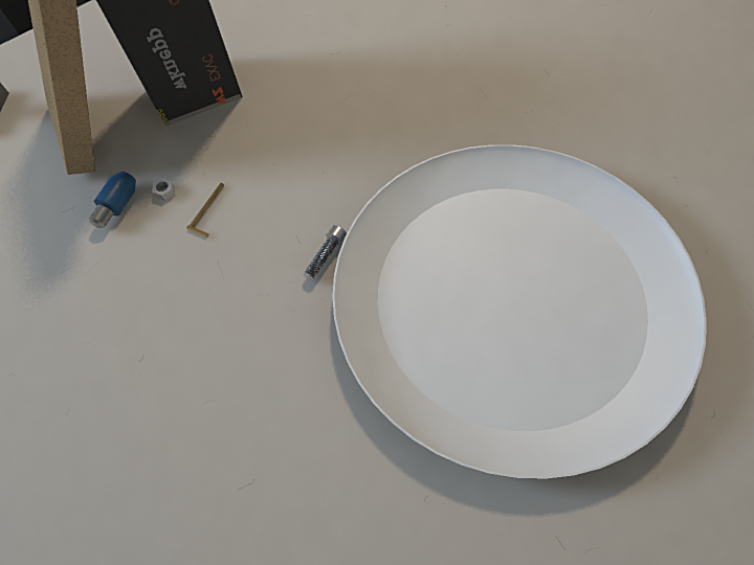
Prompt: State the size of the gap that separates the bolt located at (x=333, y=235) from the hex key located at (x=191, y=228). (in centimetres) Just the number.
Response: 7.4

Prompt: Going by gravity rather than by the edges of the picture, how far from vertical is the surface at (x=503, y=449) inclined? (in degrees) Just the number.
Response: 66

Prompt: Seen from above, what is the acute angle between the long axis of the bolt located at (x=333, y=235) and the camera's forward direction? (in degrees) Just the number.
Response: 35

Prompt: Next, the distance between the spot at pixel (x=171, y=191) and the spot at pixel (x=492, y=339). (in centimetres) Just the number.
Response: 23.5

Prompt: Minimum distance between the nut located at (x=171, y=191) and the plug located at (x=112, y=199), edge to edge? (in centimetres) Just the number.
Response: 1.2

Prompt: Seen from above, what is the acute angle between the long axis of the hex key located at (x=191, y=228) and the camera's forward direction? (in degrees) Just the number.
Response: 31

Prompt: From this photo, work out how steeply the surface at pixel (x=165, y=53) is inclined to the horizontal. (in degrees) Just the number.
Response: 90

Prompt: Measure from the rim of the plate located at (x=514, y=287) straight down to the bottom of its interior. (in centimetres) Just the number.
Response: 1.4

